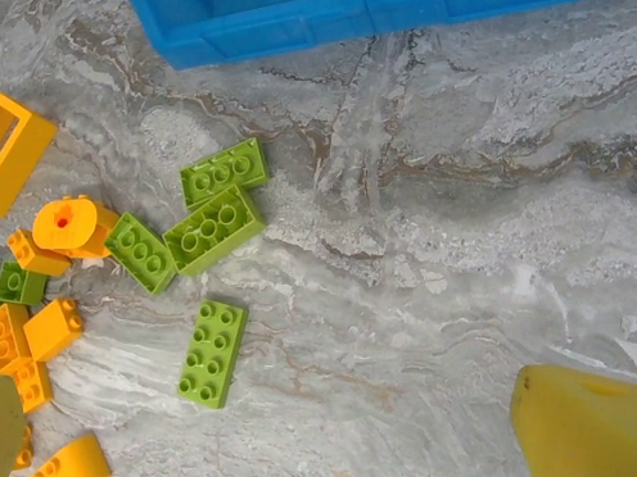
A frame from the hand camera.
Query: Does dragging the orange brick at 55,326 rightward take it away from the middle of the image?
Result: no
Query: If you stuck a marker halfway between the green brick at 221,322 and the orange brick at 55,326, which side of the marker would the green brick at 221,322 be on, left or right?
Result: right
